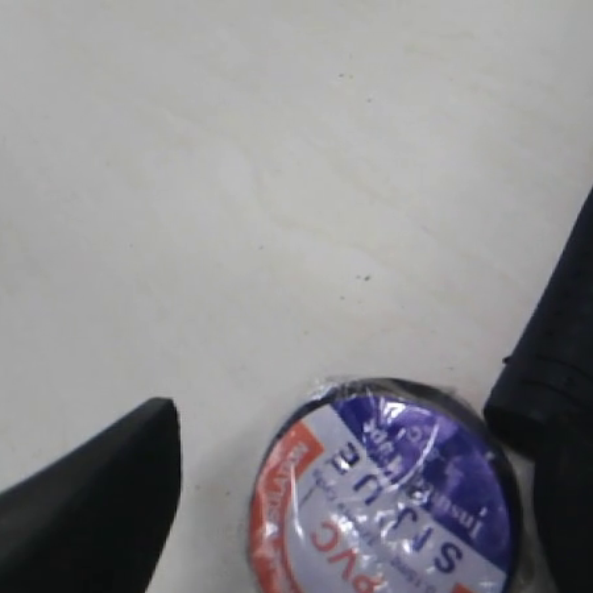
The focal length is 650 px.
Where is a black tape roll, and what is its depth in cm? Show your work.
Position in the image: (385, 521)
Edge pixels: (249, 506), (518, 506)
Size in the image = 518 − 249 = 269 px
Actual size ≈ 4.7 cm
Distance = focal length × actual size / size in the image = 650 × 4.7 / 269 = 11.4 cm
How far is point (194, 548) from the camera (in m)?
0.137
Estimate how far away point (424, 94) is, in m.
0.188
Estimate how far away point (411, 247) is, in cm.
16.5
